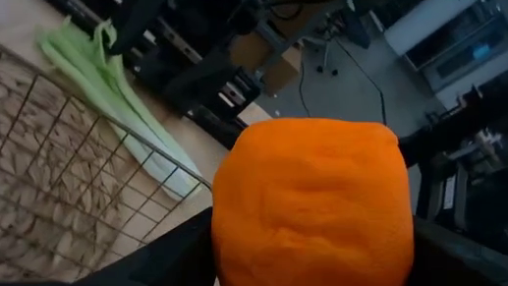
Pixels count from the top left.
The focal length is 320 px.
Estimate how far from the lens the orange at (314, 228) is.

8.4 cm or so.

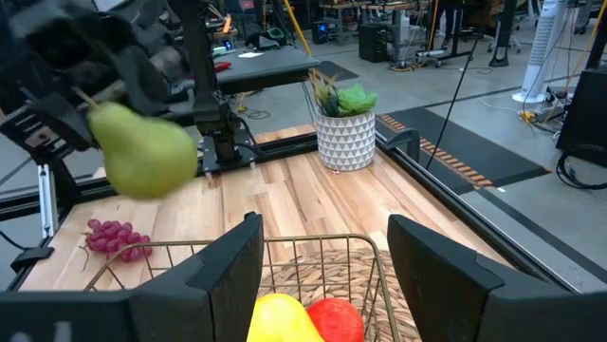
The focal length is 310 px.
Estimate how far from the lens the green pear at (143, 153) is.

23.9 cm or so.

